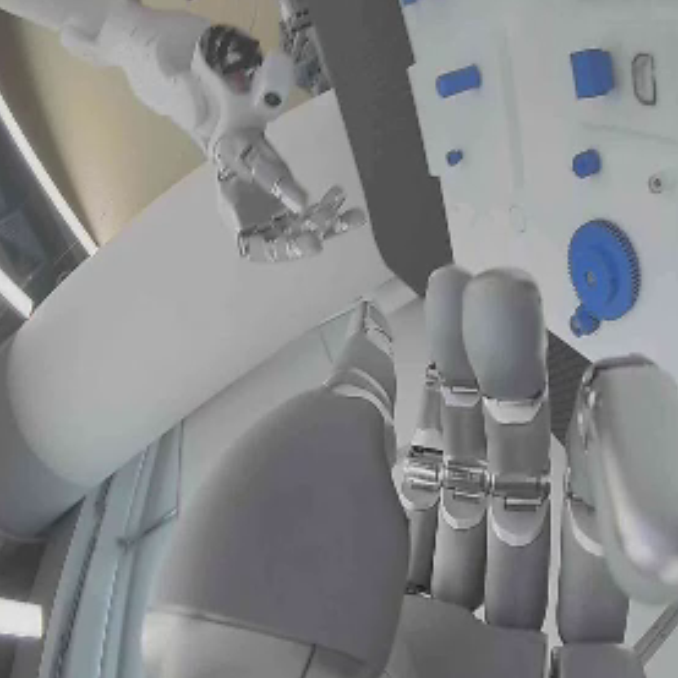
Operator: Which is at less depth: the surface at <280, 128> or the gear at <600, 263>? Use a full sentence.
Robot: Looking at the surface at <280, 128> and the gear at <600, 263>, what sits nearer the lens is the gear at <600, 263>.
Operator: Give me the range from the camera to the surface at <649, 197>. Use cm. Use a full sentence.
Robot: In this image, the depth of the surface at <649, 197> is roughly 14.0 cm.
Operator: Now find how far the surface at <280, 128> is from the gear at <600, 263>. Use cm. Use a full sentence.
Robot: The straight-line distance between the gear at <600, 263> and the surface at <280, 128> is 128.4 cm.
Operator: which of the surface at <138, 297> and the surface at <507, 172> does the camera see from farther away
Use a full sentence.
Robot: As for the surface at <138, 297> and the surface at <507, 172>, the farther away is the surface at <138, 297>.
